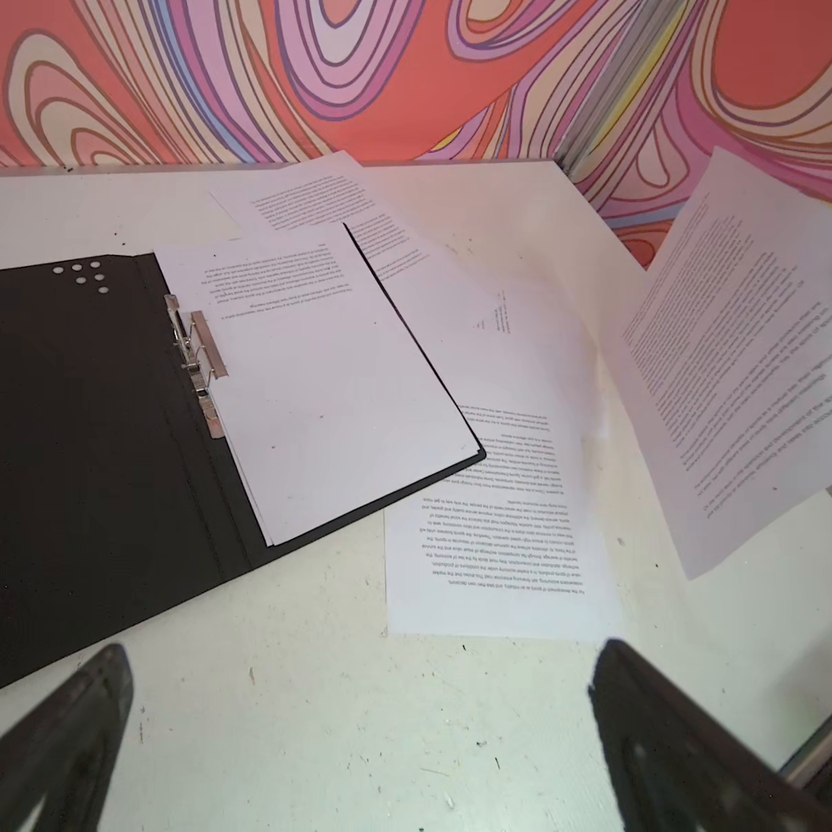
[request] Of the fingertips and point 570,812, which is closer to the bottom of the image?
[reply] point 570,812
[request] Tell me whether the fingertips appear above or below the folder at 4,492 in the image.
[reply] below
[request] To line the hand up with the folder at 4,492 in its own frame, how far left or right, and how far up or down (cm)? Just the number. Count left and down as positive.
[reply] [23.8, 10.3]
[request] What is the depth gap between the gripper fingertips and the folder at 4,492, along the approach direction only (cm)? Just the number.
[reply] 20.1
